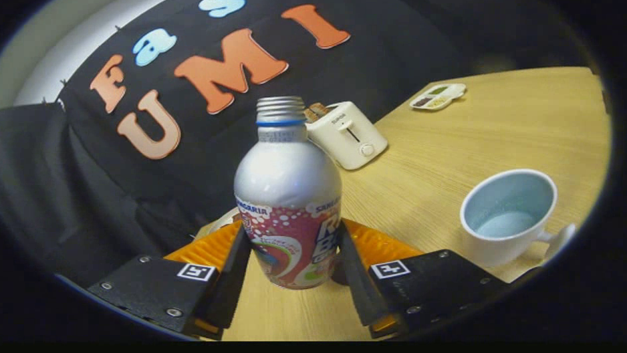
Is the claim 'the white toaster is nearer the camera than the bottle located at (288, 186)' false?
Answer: yes
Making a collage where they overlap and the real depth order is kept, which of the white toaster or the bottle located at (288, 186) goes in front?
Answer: the bottle
